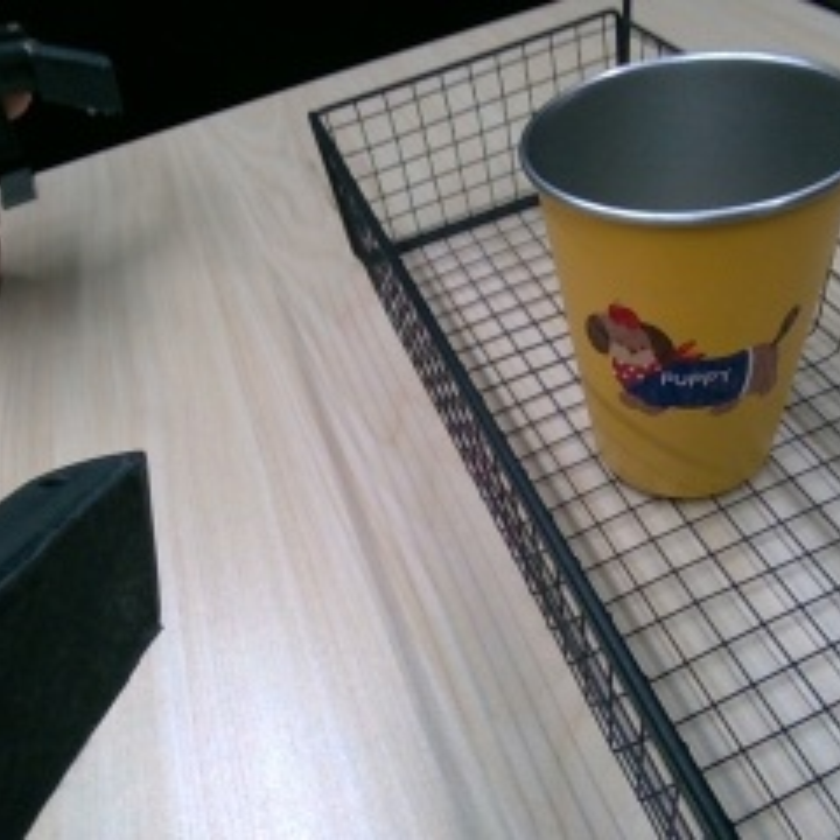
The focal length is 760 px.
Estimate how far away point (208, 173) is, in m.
0.46
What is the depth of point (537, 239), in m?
0.36
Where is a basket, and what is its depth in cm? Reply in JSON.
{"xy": [785, 733], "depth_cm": 19.5}
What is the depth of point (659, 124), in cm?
22.5
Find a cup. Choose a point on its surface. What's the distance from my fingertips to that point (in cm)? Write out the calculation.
Where the fingertips would meet: pixel (507, 464), depth ≈ 11.2 cm
Cup: pixel (698, 155), depth ≈ 22.9 cm
Forward = object depth − fingertip depth = 22.9 − 11.2 = 11.7 cm
Right of the fingertips ≈ 6.7 cm
Down from the fingertips ≈ -8.6 cm
Total distance = √(forward² + right² + down²) = √(11.7² + 6.7² + (-8.6)²) = 16.0 cm
